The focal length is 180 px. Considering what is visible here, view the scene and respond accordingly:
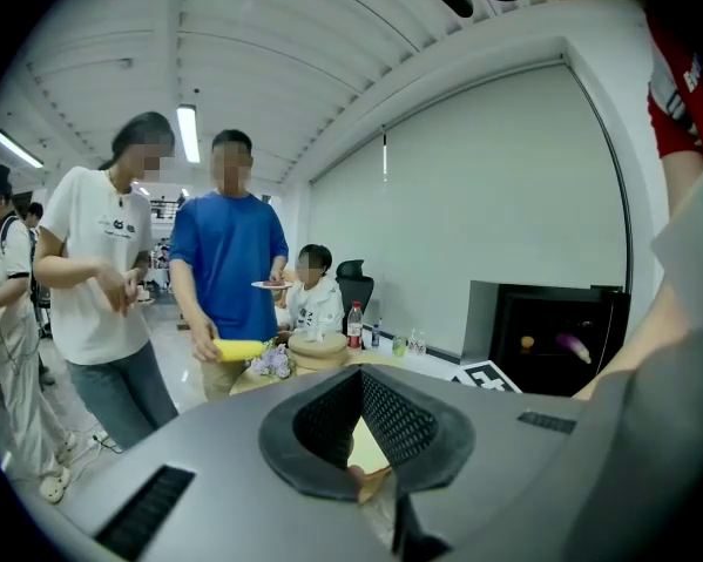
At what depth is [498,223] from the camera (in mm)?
875

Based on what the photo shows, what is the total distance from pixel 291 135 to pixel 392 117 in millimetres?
1474

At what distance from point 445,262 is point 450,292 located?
0.725ft

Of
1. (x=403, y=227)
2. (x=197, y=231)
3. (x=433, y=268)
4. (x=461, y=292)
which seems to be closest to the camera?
(x=197, y=231)

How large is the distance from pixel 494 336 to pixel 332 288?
36.67 inches

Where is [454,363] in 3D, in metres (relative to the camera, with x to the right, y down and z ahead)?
(0.755, 0.609, 1.129)

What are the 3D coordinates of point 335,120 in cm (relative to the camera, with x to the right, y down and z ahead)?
(-21.5, -200.0, 174.8)

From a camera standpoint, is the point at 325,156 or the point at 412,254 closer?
the point at 412,254

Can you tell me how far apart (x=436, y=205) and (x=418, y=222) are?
191mm

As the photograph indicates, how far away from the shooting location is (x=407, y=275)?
4.716ft

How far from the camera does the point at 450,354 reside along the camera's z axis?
45.44 inches

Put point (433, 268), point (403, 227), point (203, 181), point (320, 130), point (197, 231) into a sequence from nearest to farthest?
point (197, 231) → point (433, 268) → point (403, 227) → point (320, 130) → point (203, 181)

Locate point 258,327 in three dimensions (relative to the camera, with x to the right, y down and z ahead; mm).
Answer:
(-385, 196, 681)

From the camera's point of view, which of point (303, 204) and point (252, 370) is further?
point (303, 204)

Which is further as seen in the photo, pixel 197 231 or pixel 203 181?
pixel 203 181

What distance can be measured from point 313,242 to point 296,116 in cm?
179.2

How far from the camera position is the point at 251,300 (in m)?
0.658

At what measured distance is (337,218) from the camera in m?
2.250

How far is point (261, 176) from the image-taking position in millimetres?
3138

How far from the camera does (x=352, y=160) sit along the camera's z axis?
197.0 centimetres

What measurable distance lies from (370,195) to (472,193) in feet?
3.400

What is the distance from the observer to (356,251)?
6.415ft

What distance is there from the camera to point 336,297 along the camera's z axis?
114.1 cm
